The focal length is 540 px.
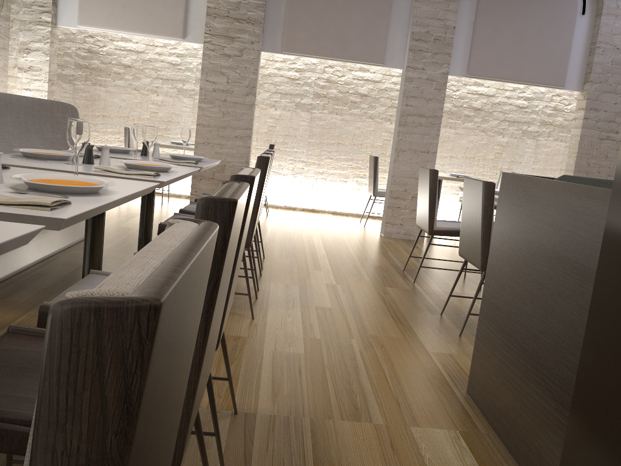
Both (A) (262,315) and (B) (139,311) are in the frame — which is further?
(A) (262,315)

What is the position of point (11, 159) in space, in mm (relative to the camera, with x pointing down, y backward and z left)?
(-247, -2599, 1445)

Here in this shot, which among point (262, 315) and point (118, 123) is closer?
point (262, 315)

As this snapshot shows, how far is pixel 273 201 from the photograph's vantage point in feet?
25.1

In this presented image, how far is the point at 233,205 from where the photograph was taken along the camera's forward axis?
0.95 meters

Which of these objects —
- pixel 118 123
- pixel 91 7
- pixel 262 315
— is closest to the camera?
pixel 262 315

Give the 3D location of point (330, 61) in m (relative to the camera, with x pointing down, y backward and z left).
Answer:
(-2.05, -7.42, -0.27)

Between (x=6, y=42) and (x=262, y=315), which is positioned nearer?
(x=262, y=315)

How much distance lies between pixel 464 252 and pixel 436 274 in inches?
53.1

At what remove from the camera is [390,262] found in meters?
4.90

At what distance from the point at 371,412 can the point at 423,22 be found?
194 inches

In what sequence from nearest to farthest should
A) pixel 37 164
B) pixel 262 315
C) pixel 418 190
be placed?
pixel 37 164 < pixel 262 315 < pixel 418 190

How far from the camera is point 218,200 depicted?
3.07ft

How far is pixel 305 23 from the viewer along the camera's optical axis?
5982 mm

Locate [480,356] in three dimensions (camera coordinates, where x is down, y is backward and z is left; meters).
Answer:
(0.62, -2.28, -0.72)

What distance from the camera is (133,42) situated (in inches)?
286

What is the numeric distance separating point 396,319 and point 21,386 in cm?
249

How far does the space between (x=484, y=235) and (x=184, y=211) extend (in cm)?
184

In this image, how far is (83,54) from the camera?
7264mm

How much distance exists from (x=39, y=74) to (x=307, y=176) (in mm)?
3554

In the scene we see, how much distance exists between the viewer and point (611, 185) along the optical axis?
1.74 meters

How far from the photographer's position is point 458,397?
7.60 ft

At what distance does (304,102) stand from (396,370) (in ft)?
17.9
